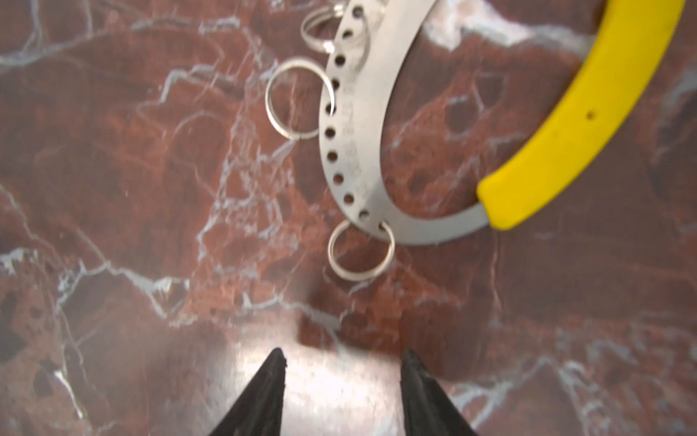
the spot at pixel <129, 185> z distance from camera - 0.114 meters
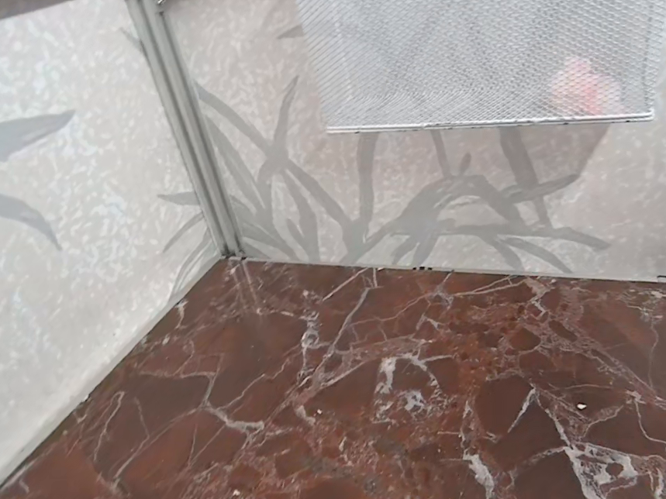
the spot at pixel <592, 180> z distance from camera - 0.620 meters
